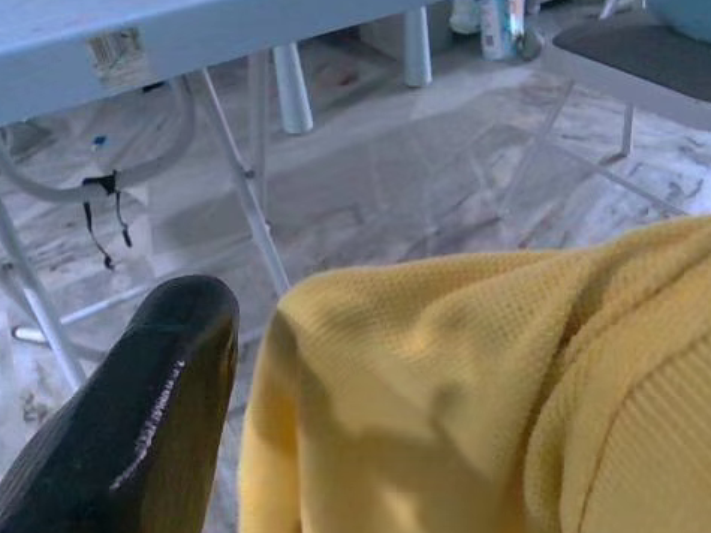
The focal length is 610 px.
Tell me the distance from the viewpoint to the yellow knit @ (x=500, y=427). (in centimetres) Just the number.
8.5
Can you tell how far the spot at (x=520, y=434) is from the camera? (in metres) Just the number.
0.084
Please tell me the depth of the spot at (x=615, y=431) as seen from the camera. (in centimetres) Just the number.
7.2
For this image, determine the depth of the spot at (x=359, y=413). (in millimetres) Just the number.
98
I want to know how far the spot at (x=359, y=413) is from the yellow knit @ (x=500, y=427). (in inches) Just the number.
0.9
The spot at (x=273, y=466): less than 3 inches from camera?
No
